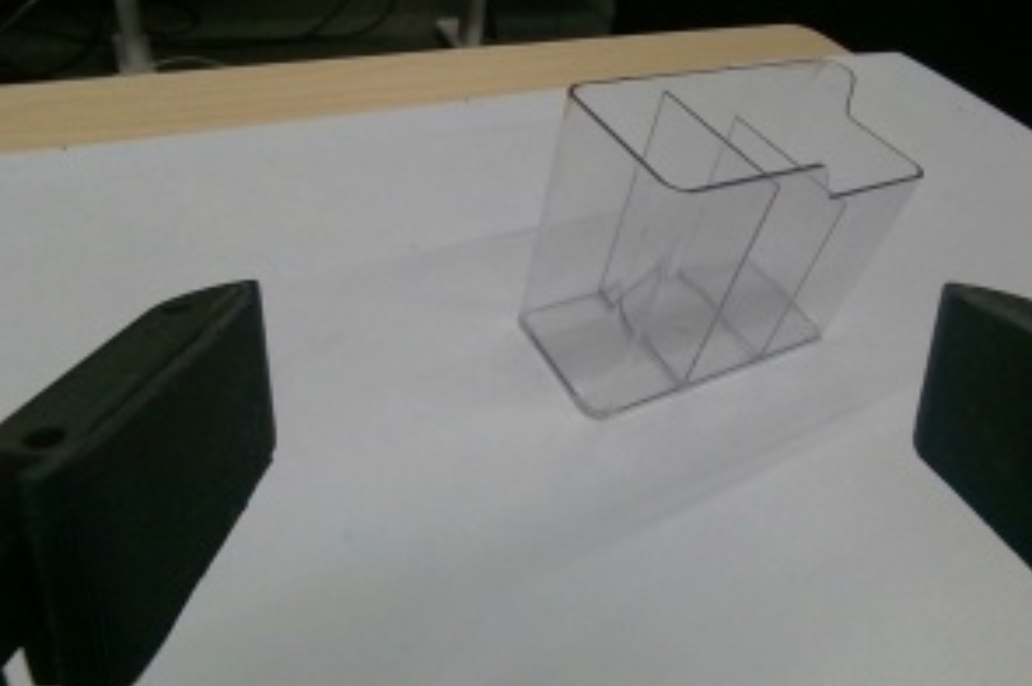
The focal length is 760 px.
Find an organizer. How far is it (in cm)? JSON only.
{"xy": [729, 194], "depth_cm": 21.9}
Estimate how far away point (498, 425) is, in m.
0.267
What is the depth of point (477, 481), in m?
0.249
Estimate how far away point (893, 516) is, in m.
0.268
